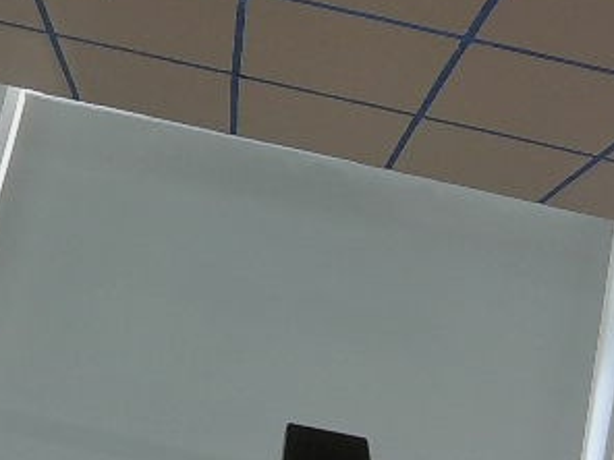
camera range to the point at (579, 77) (meters) = 1.07
the point at (391, 280) range from camera (meters) = 2.44
the point at (40, 152) depth from viewpoint (meters) = 2.47
depth order the point at (583, 181) vs the point at (156, 355) - farther = point at (156, 355)
the point at (461, 436) depth (from camera) (meters) = 2.36
the point at (461, 436) to the point at (40, 152) dist (meters) = 1.28
line length the point at (579, 77) to the point at (552, 417) (meters) = 1.49
